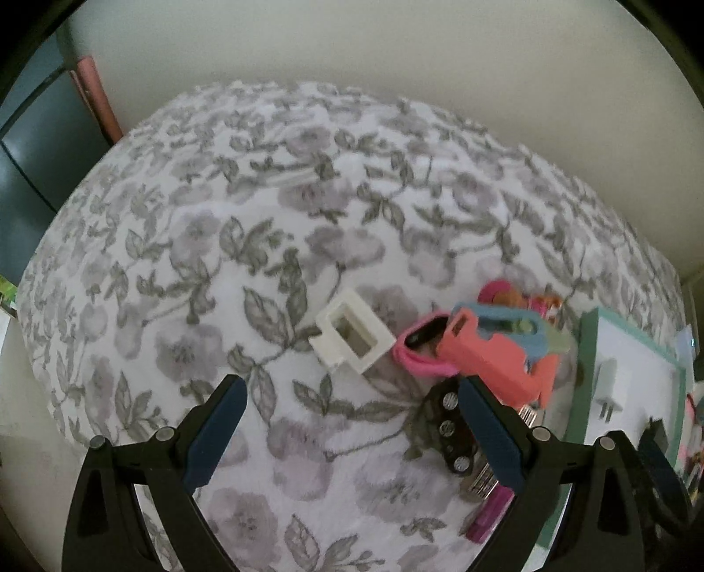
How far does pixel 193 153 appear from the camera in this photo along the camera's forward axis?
1.001ft

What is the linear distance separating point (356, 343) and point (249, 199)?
0.613ft

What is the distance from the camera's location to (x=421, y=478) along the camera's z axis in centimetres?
16.3

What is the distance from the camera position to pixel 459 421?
15.0cm

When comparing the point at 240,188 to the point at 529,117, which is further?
the point at 529,117

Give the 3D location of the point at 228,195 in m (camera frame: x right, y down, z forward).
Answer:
(-0.137, -0.119, 0.263)

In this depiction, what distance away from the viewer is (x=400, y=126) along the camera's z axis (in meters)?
0.315

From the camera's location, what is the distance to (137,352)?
0.636 ft

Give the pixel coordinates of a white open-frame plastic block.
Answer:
(350, 337)

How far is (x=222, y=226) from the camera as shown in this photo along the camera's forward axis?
9.65 inches

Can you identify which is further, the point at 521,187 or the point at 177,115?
the point at 177,115

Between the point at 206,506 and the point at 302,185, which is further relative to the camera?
the point at 302,185

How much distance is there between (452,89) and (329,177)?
0.298 meters

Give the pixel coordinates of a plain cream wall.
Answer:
[396,57]

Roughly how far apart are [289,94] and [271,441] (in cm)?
51.0

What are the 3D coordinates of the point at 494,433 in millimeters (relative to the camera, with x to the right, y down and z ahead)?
(49, 44, 75)

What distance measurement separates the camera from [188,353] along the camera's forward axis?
196mm

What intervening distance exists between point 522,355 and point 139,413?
0.991 ft

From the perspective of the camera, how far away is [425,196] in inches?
10.16
